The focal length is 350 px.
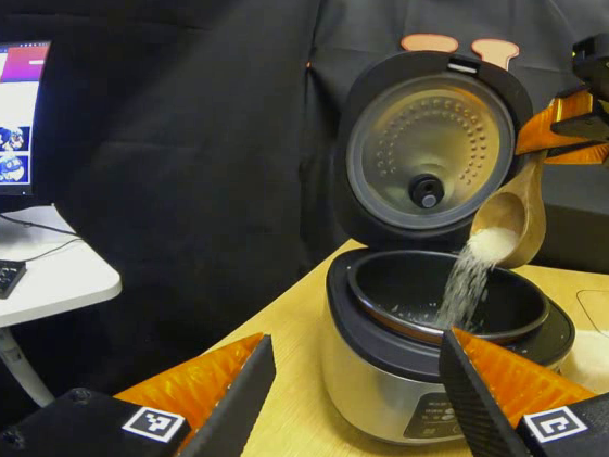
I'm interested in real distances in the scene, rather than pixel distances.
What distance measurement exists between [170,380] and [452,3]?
1040 millimetres

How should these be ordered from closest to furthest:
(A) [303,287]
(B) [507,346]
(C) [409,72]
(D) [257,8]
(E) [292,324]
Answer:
(B) [507,346] < (C) [409,72] < (E) [292,324] < (A) [303,287] < (D) [257,8]

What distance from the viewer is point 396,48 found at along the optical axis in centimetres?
79.3

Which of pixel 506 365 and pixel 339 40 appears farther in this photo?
pixel 339 40

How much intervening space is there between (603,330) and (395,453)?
398mm

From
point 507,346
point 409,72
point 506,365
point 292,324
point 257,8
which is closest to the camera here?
point 506,365

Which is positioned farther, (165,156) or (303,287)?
(165,156)

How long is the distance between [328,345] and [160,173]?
697 mm

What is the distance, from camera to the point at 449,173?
0.34m

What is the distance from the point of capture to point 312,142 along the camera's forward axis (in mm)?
929

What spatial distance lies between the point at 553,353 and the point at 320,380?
0.755ft

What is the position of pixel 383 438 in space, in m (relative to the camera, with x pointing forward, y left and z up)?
(0.219, -0.051, -0.190)

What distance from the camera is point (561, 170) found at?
605 millimetres

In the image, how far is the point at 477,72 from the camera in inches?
10.22

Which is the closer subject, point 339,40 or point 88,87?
point 88,87

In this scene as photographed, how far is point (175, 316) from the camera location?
35.95 inches

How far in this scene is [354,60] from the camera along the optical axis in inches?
32.73

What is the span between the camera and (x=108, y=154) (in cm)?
70.6

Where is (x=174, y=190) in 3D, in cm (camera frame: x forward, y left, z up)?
(82.0, 33.1, 10.0)

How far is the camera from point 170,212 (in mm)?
831

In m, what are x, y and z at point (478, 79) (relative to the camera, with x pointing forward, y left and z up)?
(0.266, -0.161, 0.160)

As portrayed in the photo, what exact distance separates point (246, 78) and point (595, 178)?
0.91m

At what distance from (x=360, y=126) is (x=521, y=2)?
0.77m
